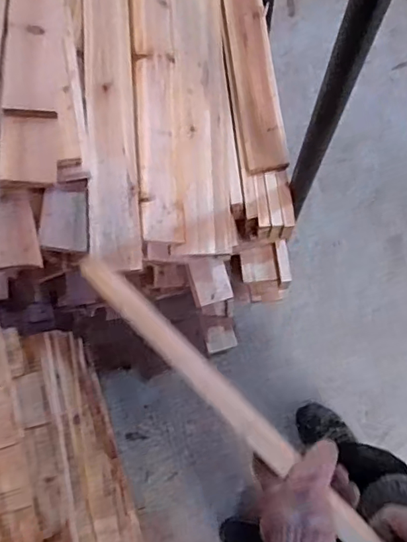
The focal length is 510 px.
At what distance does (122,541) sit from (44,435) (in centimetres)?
26.2

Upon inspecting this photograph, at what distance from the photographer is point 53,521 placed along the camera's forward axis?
25.09 inches

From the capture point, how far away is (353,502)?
1.618ft

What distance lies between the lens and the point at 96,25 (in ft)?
2.322

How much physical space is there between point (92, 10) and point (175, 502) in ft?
3.501

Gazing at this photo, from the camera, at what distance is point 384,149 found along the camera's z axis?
4.711 feet

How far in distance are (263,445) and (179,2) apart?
0.644 metres

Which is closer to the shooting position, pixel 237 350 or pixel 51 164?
pixel 51 164

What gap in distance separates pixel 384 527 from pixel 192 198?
0.457 metres

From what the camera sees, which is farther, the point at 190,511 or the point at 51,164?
the point at 190,511

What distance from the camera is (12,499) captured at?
536mm

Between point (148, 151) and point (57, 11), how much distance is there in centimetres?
20.7

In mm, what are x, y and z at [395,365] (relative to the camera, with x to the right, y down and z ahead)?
(488, 238, 1290)

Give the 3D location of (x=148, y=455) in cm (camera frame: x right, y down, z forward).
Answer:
(-13.3, 44.8, 126.7)

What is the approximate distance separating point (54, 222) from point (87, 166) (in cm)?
8.5

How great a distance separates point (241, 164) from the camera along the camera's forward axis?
780 mm

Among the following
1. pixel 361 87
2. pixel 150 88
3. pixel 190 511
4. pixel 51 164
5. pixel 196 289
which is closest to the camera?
pixel 51 164

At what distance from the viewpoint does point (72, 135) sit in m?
0.637

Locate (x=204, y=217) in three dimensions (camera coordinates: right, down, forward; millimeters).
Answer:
(1, -76, 723)

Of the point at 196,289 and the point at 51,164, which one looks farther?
the point at 196,289

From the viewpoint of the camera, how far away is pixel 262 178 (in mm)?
774

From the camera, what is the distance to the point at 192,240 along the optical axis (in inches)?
28.12

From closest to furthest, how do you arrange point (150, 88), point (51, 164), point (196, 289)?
point (51, 164) → point (150, 88) → point (196, 289)
